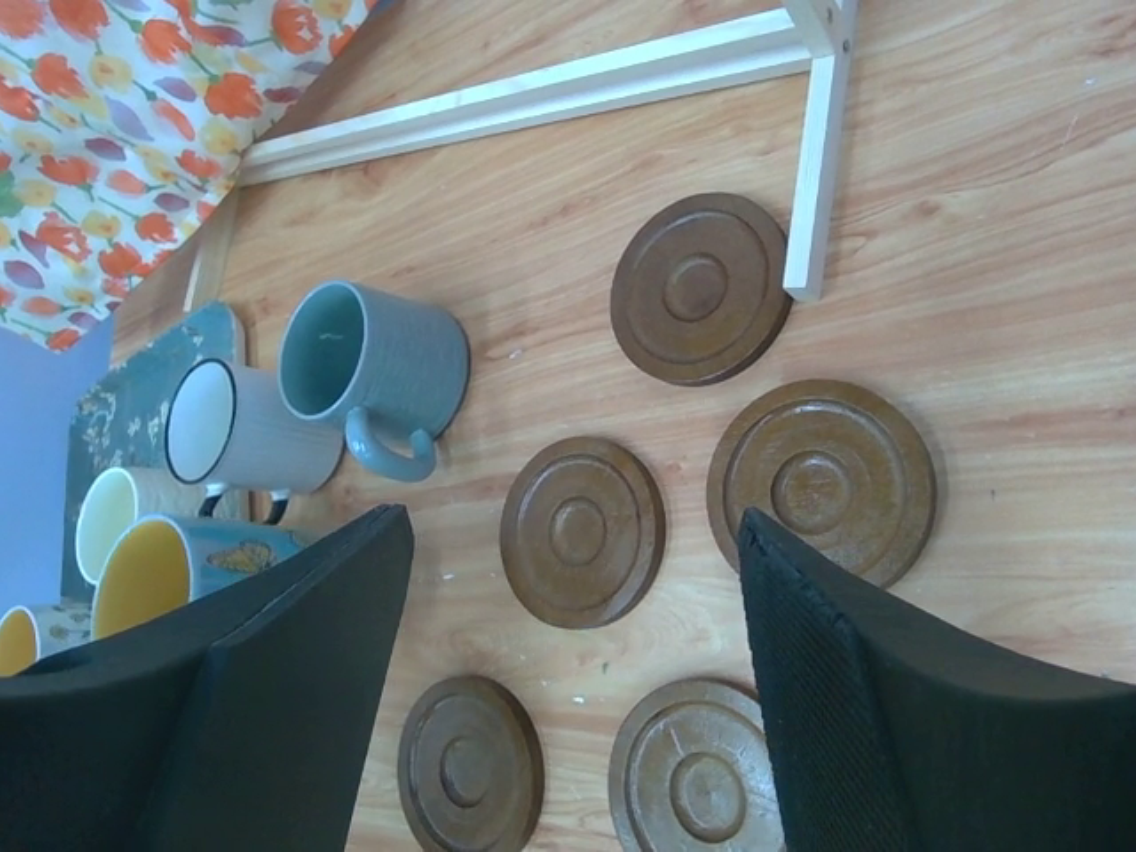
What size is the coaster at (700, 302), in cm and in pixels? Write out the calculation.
Real size ≈ 10.8 cm
Edges: (632, 360), (772, 220)
Size in pixels = √((772 − 632)² + (360 − 220)²) = 198 px
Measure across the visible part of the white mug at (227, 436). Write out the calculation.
Real size ≈ 11.3 cm
Edges: (175, 392), (294, 493)
Size in pixels = √((294 − 175)² + (493 − 392)²) = 156 px
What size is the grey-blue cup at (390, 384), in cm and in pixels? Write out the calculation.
Real size ≈ 12.5 cm
Edges: (282, 348), (458, 407)
Size in pixels = √((458 − 282)² + (407 − 348)²) = 186 px
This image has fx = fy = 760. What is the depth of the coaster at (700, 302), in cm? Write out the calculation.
Depth = focal length × real size ÷ size in pixels = 760 × 10.8 ÷ 198 = 41.5 cm
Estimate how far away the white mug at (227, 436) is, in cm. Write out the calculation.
Depth = focal length × real size ÷ size in pixels = 760 × 11.3 ÷ 156 = 55.1 cm
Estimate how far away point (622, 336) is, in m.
0.45
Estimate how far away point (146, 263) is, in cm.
68.6
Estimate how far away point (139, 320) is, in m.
0.81
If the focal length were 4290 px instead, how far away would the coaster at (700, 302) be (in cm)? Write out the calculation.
Depth = focal length × real size ÷ size in pixels = 4290 × 10.8 ÷ 198 = 234.0 cm
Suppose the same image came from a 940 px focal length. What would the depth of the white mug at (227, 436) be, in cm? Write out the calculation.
Depth = focal length × real size ÷ size in pixels = 940 × 11.3 ÷ 156 = 68.1 cm
